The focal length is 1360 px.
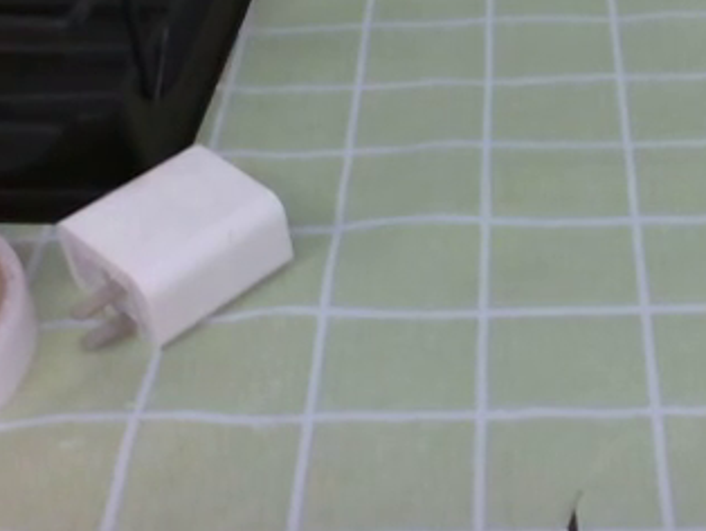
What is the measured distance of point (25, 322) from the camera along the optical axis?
0.413 meters

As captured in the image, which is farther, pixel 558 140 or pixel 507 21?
pixel 507 21

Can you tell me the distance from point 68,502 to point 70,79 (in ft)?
0.512

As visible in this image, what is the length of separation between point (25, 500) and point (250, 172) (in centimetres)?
14.2

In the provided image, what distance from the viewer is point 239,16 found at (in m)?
0.539

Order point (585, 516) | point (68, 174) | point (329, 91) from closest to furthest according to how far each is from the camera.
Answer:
point (585, 516), point (68, 174), point (329, 91)

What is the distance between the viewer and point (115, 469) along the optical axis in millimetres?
383

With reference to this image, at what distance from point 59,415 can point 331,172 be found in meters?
0.125

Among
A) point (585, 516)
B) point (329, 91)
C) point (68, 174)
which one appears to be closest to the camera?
point (585, 516)

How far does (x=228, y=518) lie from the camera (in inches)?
14.41

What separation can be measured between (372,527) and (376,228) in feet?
0.381

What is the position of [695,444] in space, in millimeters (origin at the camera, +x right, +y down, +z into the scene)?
(93, 49, 365)

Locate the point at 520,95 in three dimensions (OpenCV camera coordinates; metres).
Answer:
(0.060, -0.061, 0.488)

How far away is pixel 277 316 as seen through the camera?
418 mm

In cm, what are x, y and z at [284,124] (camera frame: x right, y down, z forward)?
(-2.4, -5.0, 48.9)

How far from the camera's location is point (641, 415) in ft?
1.230

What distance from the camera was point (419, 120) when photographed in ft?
1.583

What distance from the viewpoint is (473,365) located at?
0.395m

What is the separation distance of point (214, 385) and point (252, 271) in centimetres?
4.0

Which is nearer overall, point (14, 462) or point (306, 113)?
point (14, 462)

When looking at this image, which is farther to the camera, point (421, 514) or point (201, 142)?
point (201, 142)

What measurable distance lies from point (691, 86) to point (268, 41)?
163mm

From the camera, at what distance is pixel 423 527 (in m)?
0.357
